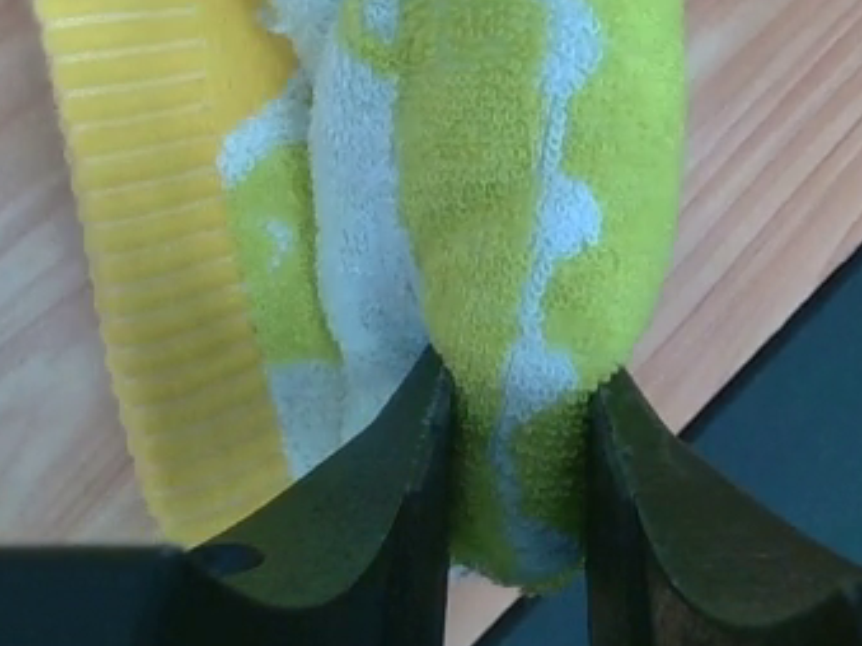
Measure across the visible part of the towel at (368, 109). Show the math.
Actual span ≈ 8.5 cm
Endpoints: (59, 109), (682, 109)
Span in pixels = 682 - 59 = 623 px
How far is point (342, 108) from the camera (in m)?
0.130
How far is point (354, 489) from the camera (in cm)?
9.3
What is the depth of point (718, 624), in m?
0.055
